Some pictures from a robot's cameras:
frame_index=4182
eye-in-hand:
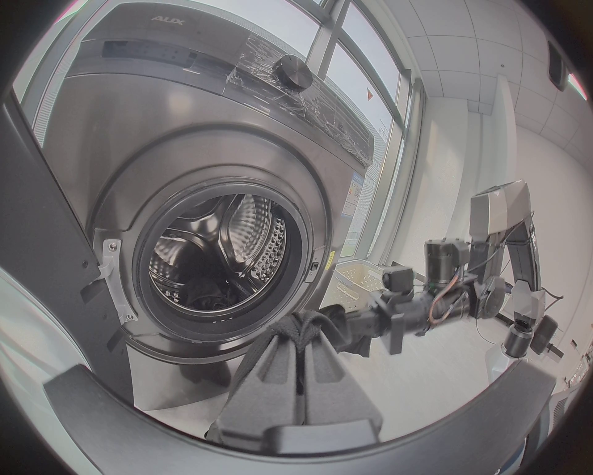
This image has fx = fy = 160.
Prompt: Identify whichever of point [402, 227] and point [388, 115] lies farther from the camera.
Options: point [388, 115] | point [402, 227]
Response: point [402, 227]

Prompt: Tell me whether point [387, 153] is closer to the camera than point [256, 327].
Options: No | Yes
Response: No

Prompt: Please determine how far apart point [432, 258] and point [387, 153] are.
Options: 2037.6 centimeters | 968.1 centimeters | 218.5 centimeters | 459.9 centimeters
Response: 218.5 centimeters

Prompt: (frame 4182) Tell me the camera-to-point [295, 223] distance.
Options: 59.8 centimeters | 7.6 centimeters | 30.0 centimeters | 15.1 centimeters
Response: 30.0 centimeters

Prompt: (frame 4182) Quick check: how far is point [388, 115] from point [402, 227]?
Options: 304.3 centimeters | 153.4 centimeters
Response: 153.4 centimeters

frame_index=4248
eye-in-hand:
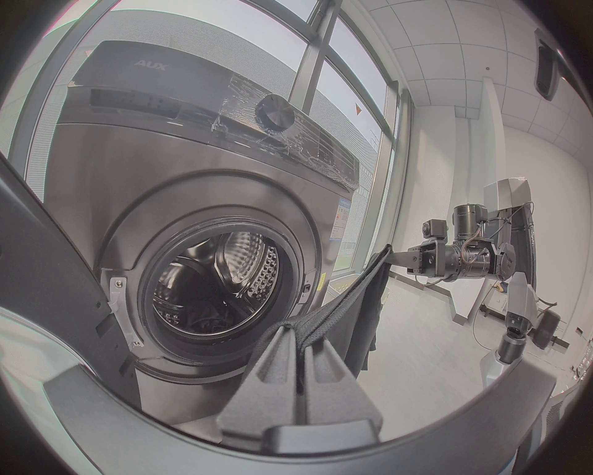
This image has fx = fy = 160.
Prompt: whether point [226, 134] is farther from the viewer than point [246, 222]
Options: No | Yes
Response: No

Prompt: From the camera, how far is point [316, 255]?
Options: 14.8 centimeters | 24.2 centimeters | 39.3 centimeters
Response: 39.3 centimeters

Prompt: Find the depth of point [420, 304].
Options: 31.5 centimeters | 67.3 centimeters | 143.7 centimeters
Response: 143.7 centimeters

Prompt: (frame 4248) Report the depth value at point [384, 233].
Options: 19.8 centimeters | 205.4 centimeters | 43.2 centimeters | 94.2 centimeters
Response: 205.4 centimeters

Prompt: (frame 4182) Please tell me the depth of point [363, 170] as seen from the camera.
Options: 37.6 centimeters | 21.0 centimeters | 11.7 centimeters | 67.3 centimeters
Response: 37.6 centimeters

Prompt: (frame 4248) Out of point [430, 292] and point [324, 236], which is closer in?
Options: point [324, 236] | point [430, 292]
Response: point [324, 236]

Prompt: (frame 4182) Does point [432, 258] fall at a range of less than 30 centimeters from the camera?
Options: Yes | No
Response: Yes

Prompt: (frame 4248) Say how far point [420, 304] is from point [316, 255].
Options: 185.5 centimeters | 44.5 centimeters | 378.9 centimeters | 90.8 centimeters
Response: 185.5 centimeters

